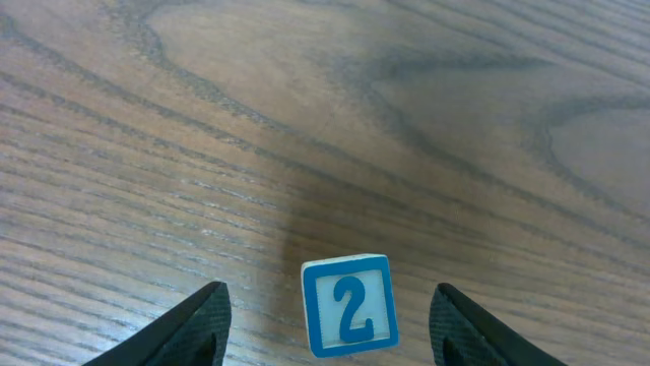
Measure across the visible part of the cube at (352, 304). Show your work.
Real size: about 2.9 cm
Opposite edges: (305, 311), (393, 299)
Apparent size = sqrt((393 - 305)^2 + (311 - 299)^2) = 89 px
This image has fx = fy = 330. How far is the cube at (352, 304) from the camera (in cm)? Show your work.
Distance from the camera = focal length * real size / apparent size = 330 * 2.9 / 89 = 10.8 cm
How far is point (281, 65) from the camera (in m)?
0.156
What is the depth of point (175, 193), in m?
0.140
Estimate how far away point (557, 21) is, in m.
0.176
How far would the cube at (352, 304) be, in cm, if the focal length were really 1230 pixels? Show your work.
Distance from the camera = focal length * real size / apparent size = 1230 * 2.9 / 89 = 40.1 cm
